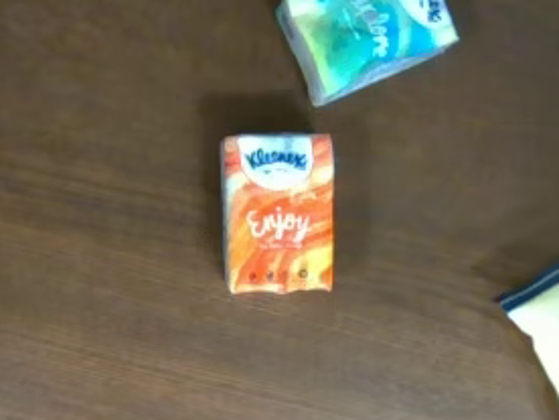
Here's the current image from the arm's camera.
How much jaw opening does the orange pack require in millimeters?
The orange pack is roughly 50mm across.
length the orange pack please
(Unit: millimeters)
Judging from the image, the orange pack is about 73mm long.
